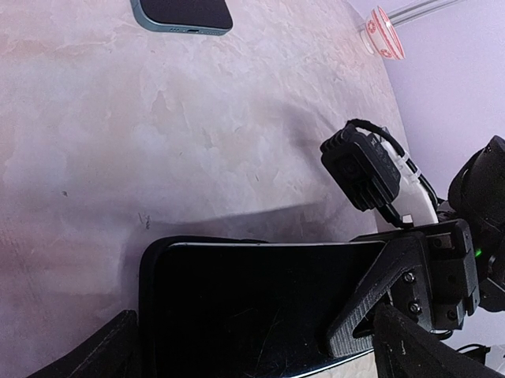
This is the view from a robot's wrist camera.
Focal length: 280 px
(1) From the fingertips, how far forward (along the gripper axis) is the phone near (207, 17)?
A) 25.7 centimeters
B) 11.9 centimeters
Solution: B
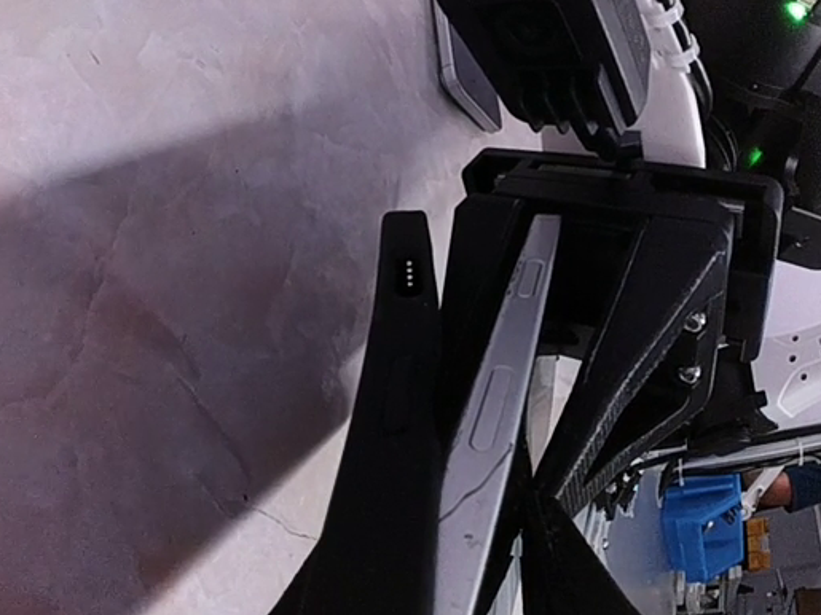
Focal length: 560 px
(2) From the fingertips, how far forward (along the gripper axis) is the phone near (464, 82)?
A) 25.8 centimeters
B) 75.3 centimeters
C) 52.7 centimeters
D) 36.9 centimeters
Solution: A
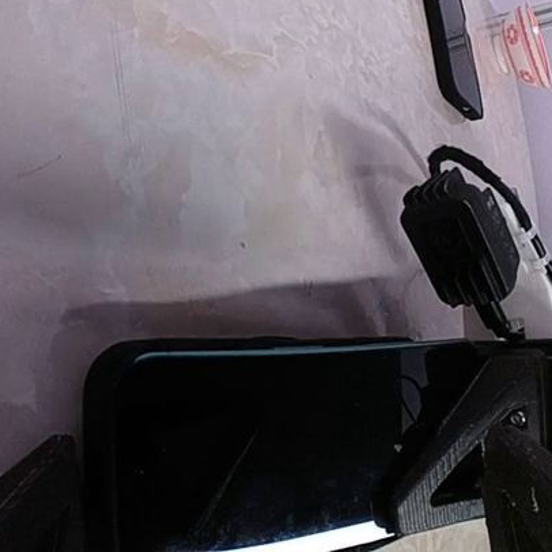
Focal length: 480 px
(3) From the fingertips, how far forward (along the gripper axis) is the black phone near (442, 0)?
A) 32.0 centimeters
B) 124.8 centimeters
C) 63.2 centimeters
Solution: A
